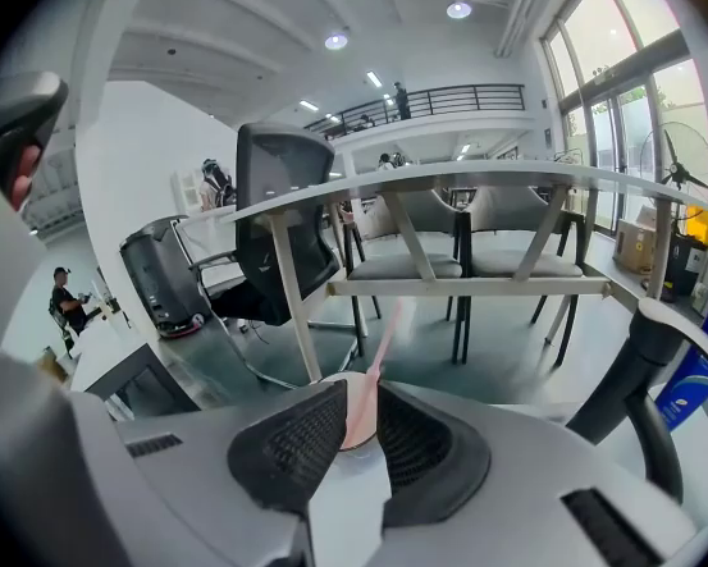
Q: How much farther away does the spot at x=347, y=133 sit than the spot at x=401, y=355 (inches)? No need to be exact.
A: 145 inches
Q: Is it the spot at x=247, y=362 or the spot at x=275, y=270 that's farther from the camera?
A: The spot at x=247, y=362
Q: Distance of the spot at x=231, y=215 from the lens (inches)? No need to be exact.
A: 14 inches
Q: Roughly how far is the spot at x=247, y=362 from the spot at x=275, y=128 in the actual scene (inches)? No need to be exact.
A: 38 inches
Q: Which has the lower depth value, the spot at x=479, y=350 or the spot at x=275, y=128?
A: The spot at x=275, y=128
